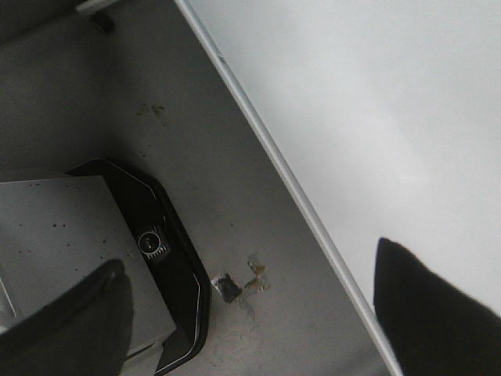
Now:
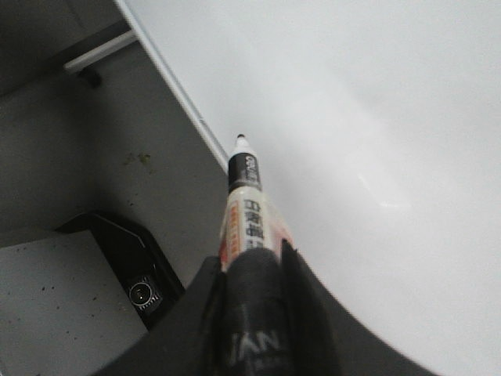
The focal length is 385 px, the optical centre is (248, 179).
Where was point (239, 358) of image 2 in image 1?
on the gripper
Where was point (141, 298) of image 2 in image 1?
[149, 246]
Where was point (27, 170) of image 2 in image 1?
[40, 113]
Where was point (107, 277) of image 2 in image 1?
[117, 223]
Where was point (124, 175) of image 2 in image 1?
[137, 125]
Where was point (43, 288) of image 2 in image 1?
[54, 225]
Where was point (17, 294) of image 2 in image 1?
[28, 228]
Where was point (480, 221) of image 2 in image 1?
out of view
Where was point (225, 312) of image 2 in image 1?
on the gripper
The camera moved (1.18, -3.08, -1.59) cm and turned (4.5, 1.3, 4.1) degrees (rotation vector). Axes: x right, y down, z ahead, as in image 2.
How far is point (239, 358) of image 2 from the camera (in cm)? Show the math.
In image 1: it moves with the camera, so can't triangulate
Depth ≈ 6.5 cm
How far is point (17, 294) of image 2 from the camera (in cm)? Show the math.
In image 1: (28, 228)
Lens distortion: small
With the camera's turn undone = (28, 228) rotated by (-4.5, -1.3, -4.1) degrees = (18, 276)
Parallax in y = 276 − 294 = -18 px
Pixels from centre = 276 − 179 = 97 px
Depth = (focal length × move down − pixels from centre × move ahead) / parallax = (385 × (-3.08) − 97 × (-1.59)) / (-18) = (-1185.8 − (-154.23)) / (-18) = -1031.57 / (-18) = 57.3 cm
